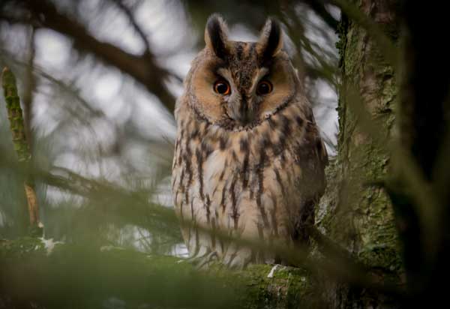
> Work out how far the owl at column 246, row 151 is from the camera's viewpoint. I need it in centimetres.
88.6cm.
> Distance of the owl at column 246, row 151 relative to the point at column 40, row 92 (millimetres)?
275mm.
